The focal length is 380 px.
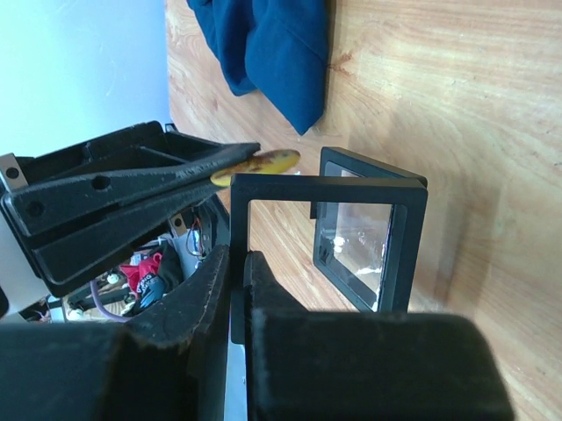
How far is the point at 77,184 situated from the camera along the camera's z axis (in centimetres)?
17.9

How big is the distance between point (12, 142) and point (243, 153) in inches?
28.69

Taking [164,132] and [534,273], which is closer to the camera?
[534,273]

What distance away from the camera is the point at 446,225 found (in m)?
0.159

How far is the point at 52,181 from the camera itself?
17.7 cm

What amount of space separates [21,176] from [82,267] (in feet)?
0.183

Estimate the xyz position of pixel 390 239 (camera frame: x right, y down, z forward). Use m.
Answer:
(0.040, 0.011, 0.143)

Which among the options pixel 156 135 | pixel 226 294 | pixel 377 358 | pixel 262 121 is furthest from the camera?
pixel 262 121

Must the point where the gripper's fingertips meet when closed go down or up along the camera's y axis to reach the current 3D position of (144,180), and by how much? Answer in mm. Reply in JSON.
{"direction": "up", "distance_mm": 32}

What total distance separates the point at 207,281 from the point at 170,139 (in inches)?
6.12

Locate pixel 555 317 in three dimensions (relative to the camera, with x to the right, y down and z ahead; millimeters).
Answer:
(86, 34, 125)

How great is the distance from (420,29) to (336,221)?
0.282 feet

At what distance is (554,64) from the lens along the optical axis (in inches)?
4.53

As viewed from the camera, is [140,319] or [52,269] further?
[52,269]

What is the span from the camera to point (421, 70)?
0.160 metres

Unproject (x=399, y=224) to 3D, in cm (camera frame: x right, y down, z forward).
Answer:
(4.2, 0.5, 13.8)

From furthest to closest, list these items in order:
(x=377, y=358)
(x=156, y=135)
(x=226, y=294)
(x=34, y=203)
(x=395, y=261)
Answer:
1. (x=156, y=135)
2. (x=34, y=203)
3. (x=395, y=261)
4. (x=226, y=294)
5. (x=377, y=358)

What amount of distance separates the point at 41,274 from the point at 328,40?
0.201 meters

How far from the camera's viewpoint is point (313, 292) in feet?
0.905

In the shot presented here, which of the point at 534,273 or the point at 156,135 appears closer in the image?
the point at 534,273

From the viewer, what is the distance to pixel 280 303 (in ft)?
0.289

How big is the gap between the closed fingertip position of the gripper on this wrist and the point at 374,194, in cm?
5.6

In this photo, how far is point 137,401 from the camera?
0.135 feet

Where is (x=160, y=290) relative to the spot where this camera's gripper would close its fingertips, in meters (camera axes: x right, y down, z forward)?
(-0.252, 0.161, 0.671)

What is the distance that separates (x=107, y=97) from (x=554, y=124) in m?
0.781

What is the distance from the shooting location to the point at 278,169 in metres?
0.190

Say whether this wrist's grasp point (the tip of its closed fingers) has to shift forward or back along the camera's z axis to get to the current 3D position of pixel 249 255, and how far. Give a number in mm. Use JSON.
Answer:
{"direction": "back", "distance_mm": 20}
